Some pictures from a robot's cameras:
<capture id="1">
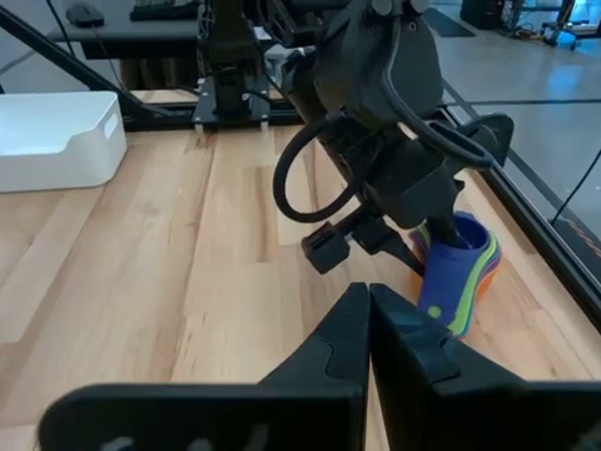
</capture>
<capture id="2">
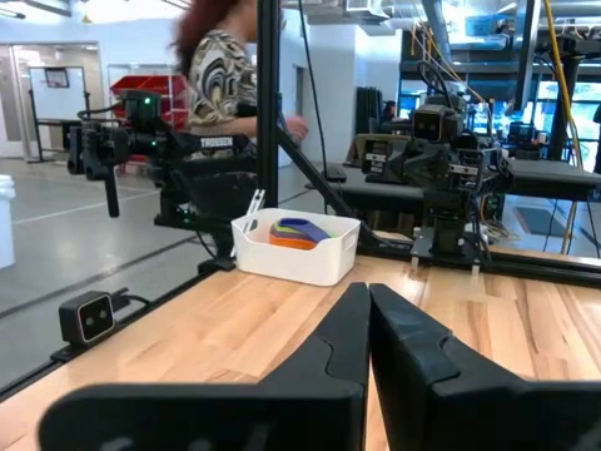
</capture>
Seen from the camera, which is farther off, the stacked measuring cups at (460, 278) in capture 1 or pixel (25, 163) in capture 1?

The farther one is pixel (25, 163) in capture 1.

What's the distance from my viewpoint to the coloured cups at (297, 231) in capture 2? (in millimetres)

That's 683 millimetres.

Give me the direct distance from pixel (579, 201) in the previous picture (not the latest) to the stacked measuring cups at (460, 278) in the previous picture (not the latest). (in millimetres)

roughly 2026 millimetres

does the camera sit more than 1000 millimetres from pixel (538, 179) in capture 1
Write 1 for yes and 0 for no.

1

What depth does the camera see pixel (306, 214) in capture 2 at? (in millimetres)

Around 754 millimetres.

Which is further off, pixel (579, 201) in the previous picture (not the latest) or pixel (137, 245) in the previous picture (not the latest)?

Pixel (579, 201) in the previous picture (not the latest), it's more distant.

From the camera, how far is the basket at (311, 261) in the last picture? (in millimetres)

633 millimetres, roughly.

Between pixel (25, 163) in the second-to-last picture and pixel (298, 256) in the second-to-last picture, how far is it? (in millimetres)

About 367 millimetres.

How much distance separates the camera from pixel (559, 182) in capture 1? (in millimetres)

About 2043 millimetres.

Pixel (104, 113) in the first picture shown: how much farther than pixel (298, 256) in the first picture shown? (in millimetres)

By about 110 millimetres.

